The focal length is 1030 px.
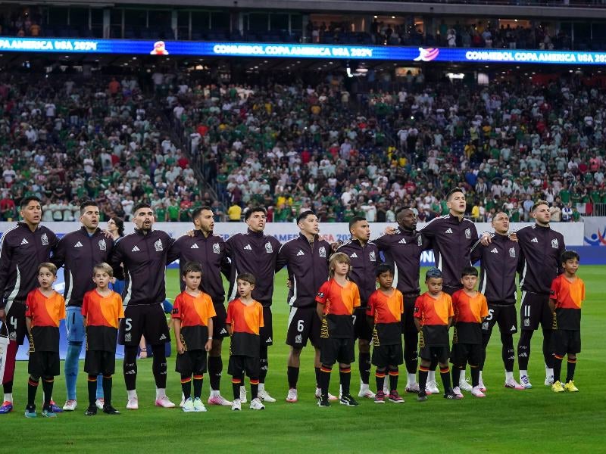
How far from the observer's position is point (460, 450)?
34.5ft

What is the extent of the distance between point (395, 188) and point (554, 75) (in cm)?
2128

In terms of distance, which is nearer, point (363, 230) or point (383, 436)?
point (383, 436)

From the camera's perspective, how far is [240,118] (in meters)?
48.3

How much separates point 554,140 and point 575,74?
9991 mm

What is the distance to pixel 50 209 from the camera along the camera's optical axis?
3654 cm

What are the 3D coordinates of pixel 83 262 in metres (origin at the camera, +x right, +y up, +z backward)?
(-2.71, -0.44, -12.84)

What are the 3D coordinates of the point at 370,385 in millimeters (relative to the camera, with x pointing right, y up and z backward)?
(947, -2241, -14599)

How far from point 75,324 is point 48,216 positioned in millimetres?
24589

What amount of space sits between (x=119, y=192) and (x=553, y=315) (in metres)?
27.0

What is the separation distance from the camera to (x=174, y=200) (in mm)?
38809

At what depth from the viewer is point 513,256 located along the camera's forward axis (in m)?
14.4

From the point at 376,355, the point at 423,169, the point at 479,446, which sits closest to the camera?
the point at 479,446

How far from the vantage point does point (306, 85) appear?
182 feet

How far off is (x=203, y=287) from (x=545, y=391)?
4903 mm

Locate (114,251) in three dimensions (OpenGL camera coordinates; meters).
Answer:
(-2.37, -0.31, -13.04)

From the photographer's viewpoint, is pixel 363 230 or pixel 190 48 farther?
pixel 190 48

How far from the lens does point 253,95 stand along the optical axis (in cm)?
5075

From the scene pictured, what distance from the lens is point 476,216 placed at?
4180 cm

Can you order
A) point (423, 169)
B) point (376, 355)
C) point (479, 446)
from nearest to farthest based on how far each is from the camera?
1. point (479, 446)
2. point (376, 355)
3. point (423, 169)

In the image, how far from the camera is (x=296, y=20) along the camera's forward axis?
180ft

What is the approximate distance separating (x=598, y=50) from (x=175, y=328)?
159ft

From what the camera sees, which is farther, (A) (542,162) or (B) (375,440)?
(A) (542,162)
